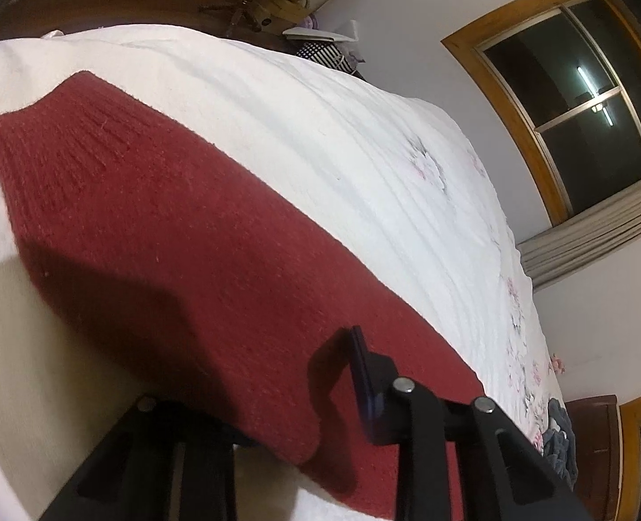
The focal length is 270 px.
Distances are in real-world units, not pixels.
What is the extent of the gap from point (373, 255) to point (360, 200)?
50 mm

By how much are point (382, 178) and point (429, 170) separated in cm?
26.5

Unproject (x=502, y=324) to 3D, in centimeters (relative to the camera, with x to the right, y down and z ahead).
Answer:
(46.4, 15.8, 56.8)

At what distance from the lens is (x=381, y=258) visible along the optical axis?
0.680ft

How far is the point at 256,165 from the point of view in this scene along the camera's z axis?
5.92 inches

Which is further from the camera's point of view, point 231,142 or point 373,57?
point 373,57

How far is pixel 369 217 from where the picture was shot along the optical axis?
0.720ft

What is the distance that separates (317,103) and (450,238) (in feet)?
0.984

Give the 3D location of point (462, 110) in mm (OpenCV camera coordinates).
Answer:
(925, -985, 1412)

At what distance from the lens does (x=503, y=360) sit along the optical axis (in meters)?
0.502

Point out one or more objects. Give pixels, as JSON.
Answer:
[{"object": "bed", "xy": [358, 124]}]

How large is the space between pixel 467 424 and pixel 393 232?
194mm

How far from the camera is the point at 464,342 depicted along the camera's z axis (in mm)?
299

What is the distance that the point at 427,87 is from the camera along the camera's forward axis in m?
1.468

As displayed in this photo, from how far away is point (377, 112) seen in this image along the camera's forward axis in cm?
41.2

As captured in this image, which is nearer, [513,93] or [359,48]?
[513,93]

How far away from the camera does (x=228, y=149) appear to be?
139 millimetres
